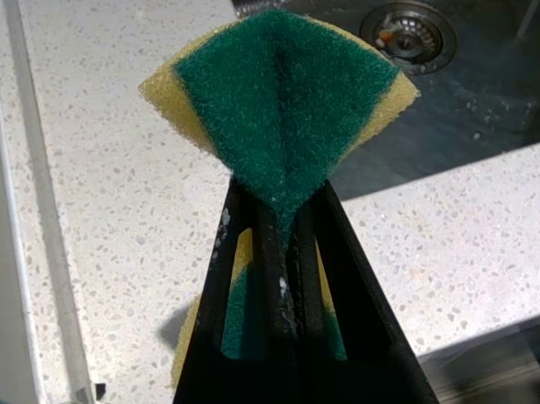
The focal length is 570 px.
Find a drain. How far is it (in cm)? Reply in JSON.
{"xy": [405, 28], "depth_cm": 71.0}
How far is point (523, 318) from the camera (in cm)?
31.9
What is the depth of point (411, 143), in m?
0.621
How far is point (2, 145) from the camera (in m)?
0.323
